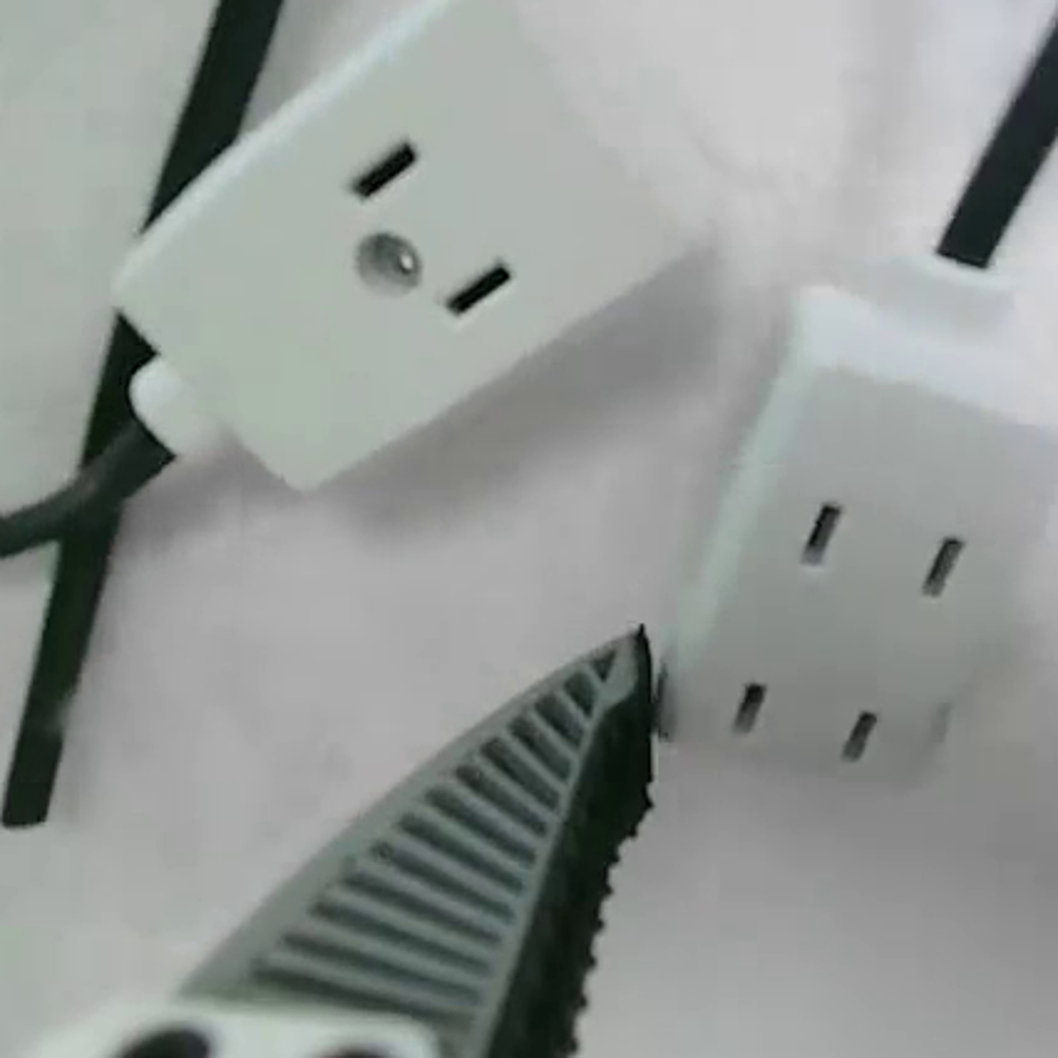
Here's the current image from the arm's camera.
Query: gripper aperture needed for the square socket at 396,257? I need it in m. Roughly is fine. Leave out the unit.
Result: 0.03
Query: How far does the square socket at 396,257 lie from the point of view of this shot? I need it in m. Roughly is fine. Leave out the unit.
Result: 0.10
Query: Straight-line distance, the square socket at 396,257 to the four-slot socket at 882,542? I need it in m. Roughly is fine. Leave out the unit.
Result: 0.05
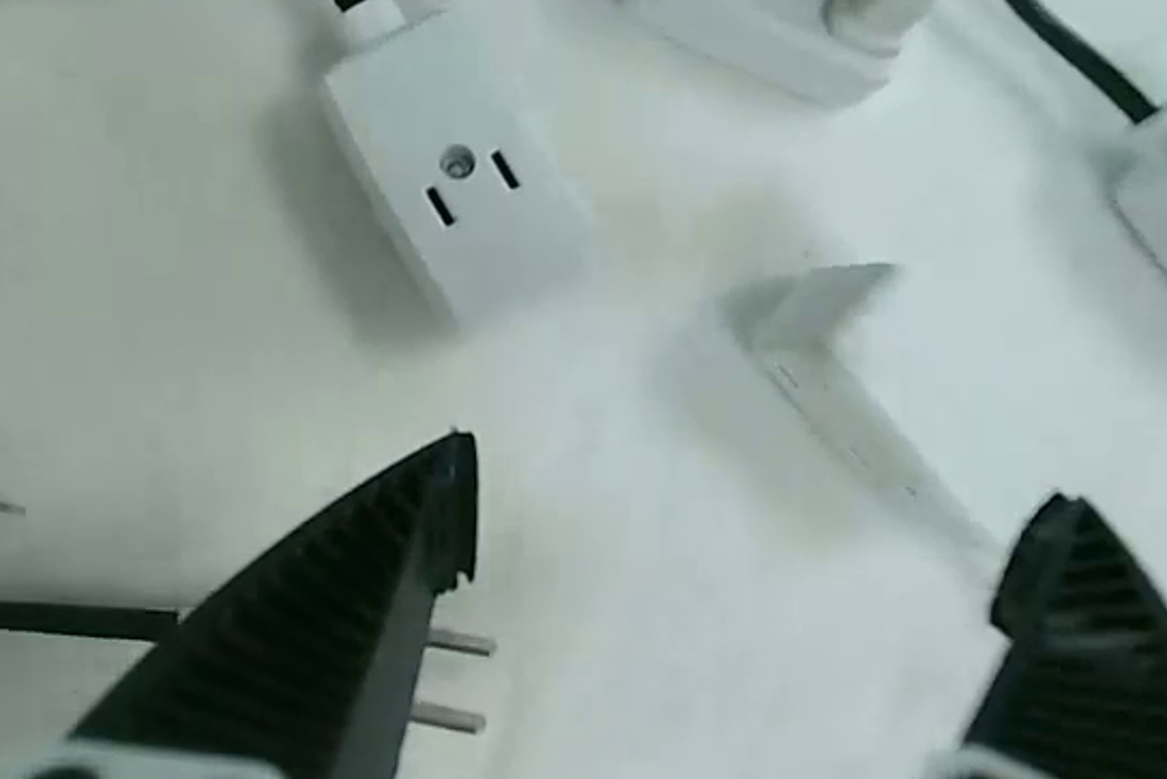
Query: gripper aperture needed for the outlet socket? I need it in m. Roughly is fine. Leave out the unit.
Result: 0.03
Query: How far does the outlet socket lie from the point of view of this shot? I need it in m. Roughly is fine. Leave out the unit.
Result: 0.16
